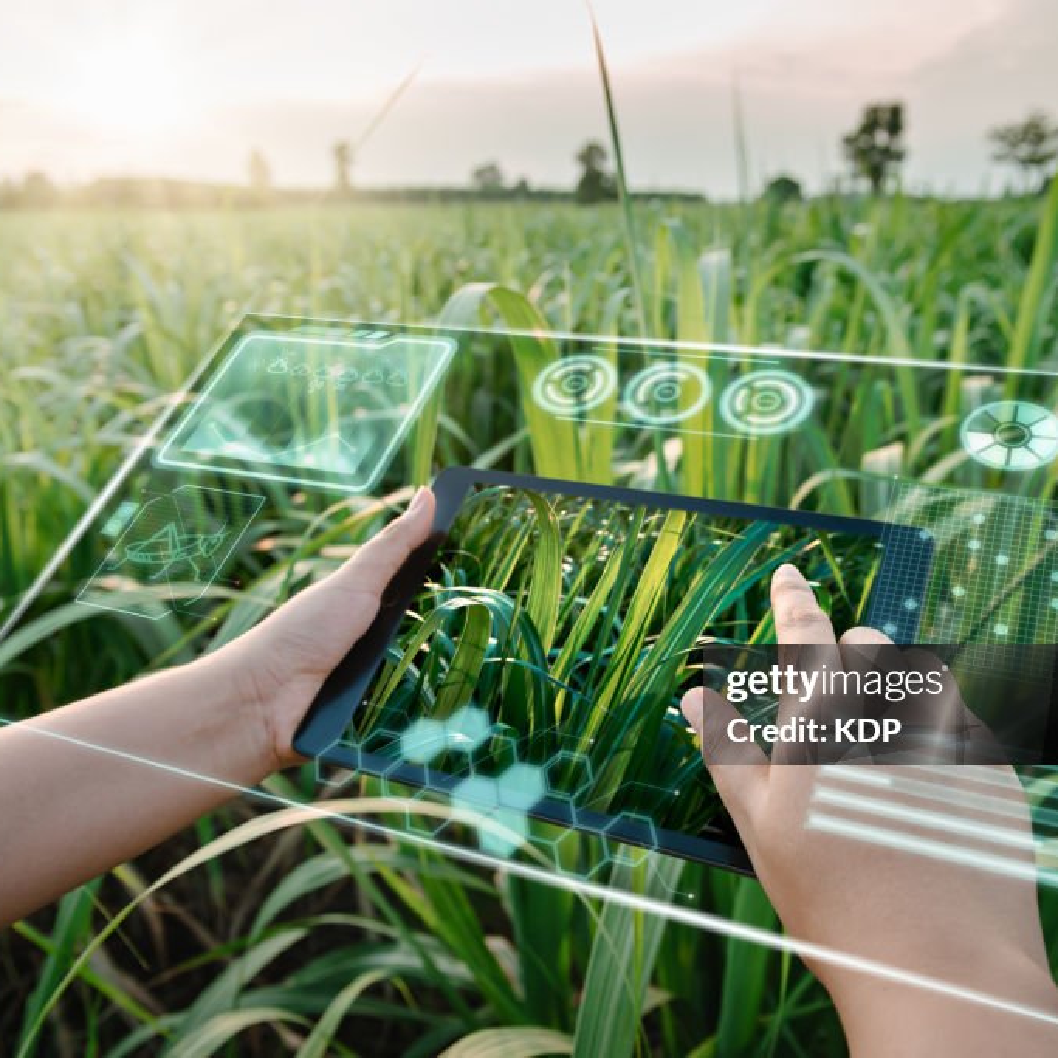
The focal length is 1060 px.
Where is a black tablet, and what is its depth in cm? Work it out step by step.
Location: (587, 649)
Endpoints: (296, 739), (930, 549)
Span in the image = √((930 − 296)² + (739 − 549)²) = 662 px
Real span ≈ 23.0 cm
Depth = focal length × real span / span in the image = 1060 × 23.0 / 662 = 36.8 cm
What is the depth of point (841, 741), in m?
0.318
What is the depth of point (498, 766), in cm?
34.0
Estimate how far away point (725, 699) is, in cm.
34.0
